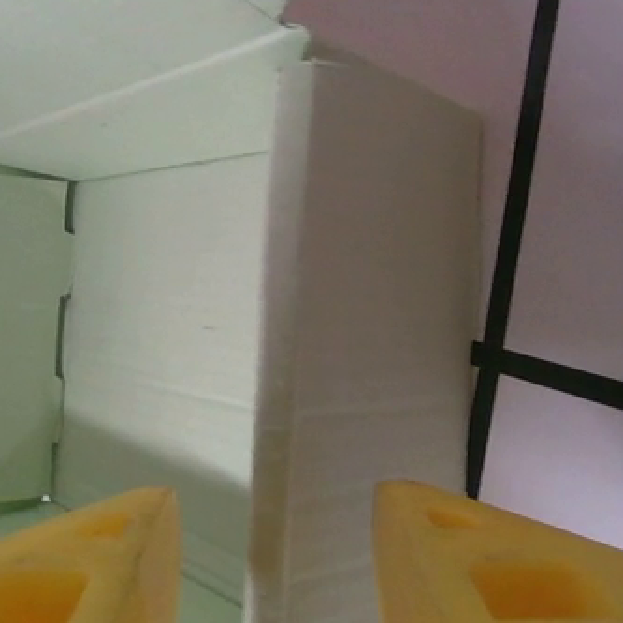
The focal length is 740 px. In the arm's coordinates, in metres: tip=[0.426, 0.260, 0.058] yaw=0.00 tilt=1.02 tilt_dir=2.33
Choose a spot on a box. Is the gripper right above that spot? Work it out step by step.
Box: pixel (362, 354)
Going straight down, the gripper lands at: (298, 518)
Offset right in the image ~ 0.001 m
Offset up in the image ~ 0.022 m
Image right, in the arm's axes = (cos(yaw), sin(yaw)) = (cos(0.00), sin(0.00)) = (1.000, 0.000)
Image up, in the arm's axes = (-sin(yaw), cos(yaw)) = (0.000, 1.000)
Move = offset right * image right + offset up * image up = 0.001 * (1.000, 0.000) + 0.022 * (0.000, 1.000) = (0.001, 0.022) m
New position = tip + move = (0.426, 0.260) + (0.001, 0.022) = (0.427, 0.282) m
Length of the move = sqrt(0.001**2 + 0.022**2) = 0.022 m
Lined up (within 0.02 m)? 0.022 >= 0.02, so no
